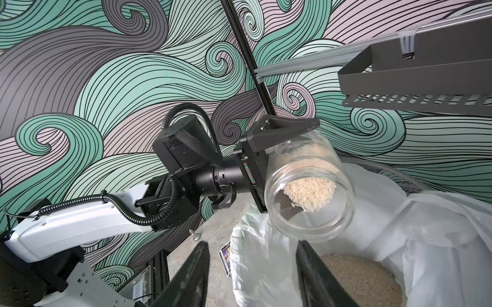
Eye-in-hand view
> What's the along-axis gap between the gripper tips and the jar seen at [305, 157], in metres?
approx. 0.086 meters
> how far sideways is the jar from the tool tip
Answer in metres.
right: 0.051 meters
